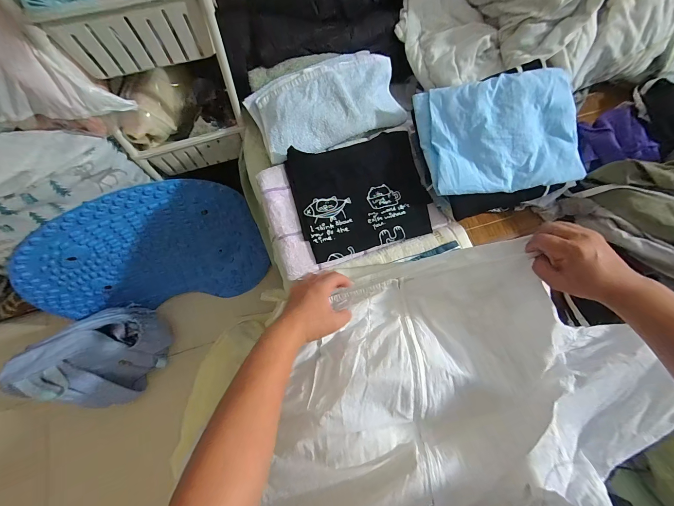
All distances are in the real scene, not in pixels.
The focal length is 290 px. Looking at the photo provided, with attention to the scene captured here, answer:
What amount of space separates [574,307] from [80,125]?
0.970 meters

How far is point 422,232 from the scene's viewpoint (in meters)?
0.561

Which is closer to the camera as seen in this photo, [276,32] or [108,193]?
[276,32]

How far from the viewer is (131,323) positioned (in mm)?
795

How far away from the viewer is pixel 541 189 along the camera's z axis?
1.772 feet

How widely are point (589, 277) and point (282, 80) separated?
63.0 centimetres

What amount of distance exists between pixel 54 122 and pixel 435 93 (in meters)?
0.701

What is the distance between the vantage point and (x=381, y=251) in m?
0.556

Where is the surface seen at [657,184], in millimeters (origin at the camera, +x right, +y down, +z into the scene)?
(552, -118, 496)

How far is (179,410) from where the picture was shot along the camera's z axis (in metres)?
0.872

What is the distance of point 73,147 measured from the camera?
550 millimetres

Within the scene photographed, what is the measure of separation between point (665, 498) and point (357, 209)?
65.5cm

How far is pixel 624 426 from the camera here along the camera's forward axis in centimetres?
39.9

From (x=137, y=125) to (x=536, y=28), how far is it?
835 millimetres

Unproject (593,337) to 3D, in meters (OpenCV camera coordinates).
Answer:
(0.389, 0.128, 0.437)

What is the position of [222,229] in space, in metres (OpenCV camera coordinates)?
(-0.357, -0.072, 0.902)

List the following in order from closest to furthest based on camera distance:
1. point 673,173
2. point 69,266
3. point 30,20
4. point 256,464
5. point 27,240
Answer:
point 256,464 < point 30,20 < point 673,173 < point 27,240 < point 69,266

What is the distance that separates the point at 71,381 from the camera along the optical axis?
669 mm

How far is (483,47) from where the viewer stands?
0.602 meters

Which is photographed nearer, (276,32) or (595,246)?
(595,246)

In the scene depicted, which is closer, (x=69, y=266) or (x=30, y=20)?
(x=30, y=20)

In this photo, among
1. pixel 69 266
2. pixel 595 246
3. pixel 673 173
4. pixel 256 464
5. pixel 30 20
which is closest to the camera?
pixel 256 464

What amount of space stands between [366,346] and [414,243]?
9.11 inches
